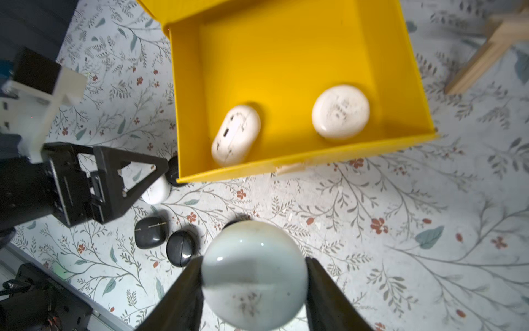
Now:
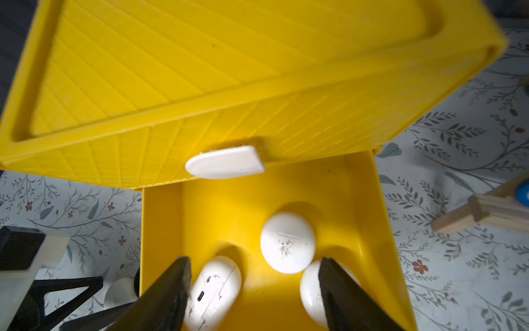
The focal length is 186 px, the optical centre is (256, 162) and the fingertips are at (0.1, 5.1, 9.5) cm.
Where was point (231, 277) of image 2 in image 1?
[252, 114]
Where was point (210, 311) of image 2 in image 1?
[235, 142]
